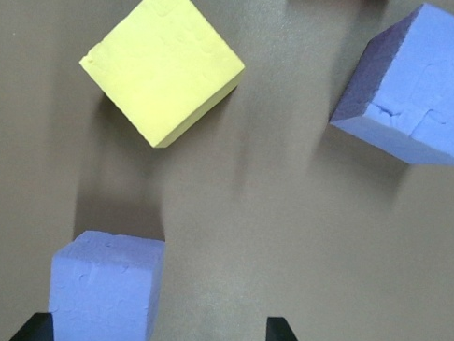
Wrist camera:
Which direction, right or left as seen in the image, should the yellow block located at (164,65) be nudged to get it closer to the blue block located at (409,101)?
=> Right.
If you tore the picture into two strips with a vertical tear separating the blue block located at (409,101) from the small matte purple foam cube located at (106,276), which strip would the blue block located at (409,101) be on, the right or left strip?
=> Right.
